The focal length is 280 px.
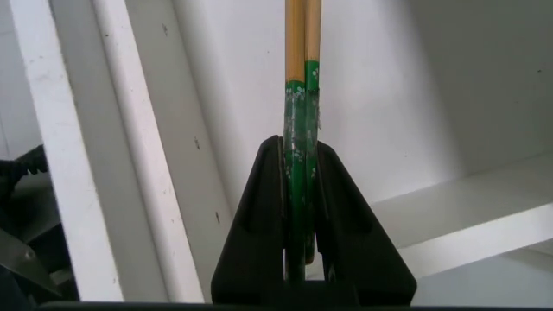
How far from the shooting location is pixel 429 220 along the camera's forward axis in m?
0.177

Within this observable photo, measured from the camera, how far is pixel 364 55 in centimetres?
27.3

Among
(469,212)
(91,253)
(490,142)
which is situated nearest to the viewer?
(91,253)

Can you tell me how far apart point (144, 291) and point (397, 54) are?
0.919ft

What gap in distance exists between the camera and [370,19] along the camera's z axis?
27.4 centimetres

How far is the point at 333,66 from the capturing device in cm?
27.6

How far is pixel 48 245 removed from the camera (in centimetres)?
46.1

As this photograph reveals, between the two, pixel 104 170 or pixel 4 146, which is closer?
pixel 104 170

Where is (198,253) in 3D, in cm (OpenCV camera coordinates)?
(-4.6, 5.9, 16.7)

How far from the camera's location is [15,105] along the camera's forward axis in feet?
2.255

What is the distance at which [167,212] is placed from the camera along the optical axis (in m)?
0.160

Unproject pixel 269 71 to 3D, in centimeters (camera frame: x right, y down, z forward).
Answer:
(-0.7, -8.5, 28.8)

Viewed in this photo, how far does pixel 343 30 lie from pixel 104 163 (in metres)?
0.241

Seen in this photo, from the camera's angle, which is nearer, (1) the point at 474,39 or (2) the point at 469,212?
(2) the point at 469,212

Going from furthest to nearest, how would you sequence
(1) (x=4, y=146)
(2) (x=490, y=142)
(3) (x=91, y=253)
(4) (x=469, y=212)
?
(1) (x=4, y=146) → (2) (x=490, y=142) → (4) (x=469, y=212) → (3) (x=91, y=253)

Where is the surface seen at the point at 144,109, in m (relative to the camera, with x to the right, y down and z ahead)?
(-0.077, -0.027, 0.164)

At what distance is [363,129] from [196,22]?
206 millimetres

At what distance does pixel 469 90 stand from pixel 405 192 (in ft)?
0.379

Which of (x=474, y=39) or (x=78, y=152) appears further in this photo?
(x=474, y=39)

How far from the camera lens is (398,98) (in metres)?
0.267

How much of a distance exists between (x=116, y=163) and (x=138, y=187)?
0.067 feet

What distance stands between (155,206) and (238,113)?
15.0 cm

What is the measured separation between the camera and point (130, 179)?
0.154 m
